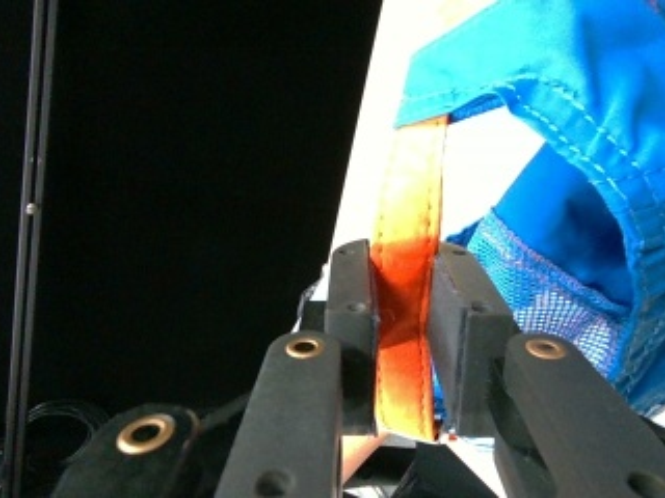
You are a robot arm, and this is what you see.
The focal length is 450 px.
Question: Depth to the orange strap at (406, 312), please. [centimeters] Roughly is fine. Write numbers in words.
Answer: eleven centimetres

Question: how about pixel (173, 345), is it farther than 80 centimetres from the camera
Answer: yes

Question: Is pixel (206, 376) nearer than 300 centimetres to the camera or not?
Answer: yes

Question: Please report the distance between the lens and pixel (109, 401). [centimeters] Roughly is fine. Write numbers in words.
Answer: one hundred thirty-four centimetres

